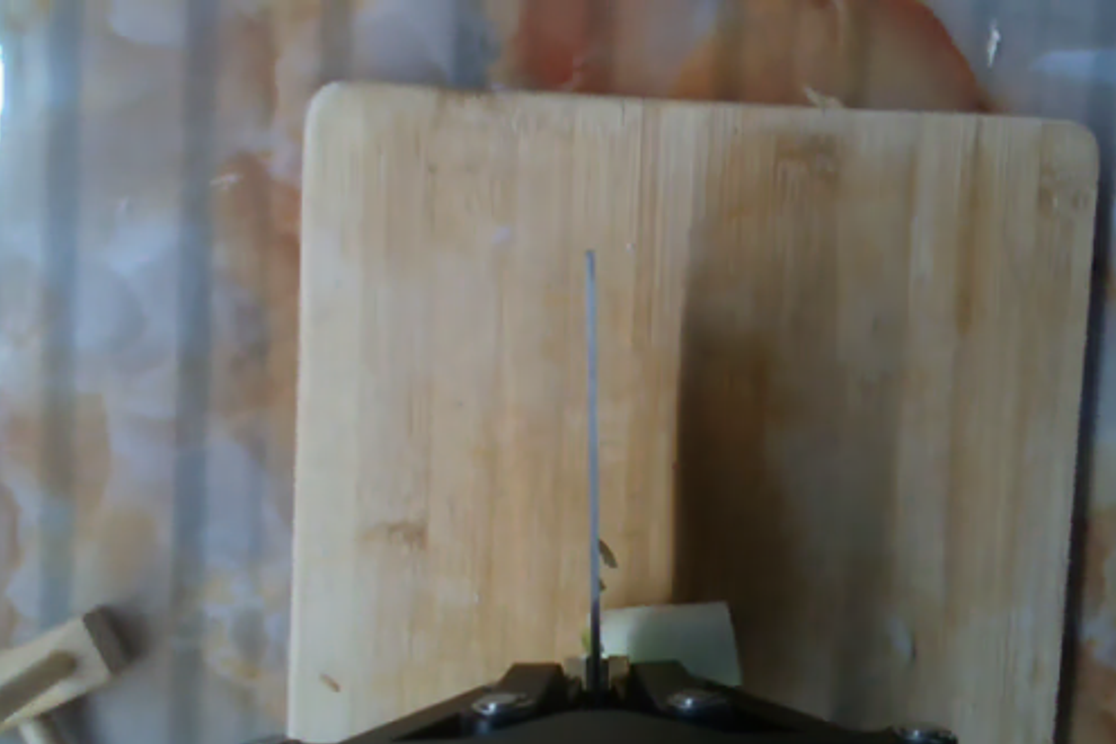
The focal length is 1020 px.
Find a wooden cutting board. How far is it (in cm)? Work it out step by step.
Pixel: (842, 249)
Edges: (302, 415), (1071, 469)
Size in pixels = sqrt((1071 - 302)^2 + (469 - 415)^2) = 771 px
Physical size: about 23.3 cm
Depth = focal length * physical size / size in pixels = 1020 * 23.3 / 771 = 30.8 cm
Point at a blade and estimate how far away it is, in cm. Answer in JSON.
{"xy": [591, 271], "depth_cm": 29.4}
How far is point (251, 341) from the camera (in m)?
0.314
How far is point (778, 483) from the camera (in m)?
0.309
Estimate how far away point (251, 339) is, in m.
0.313
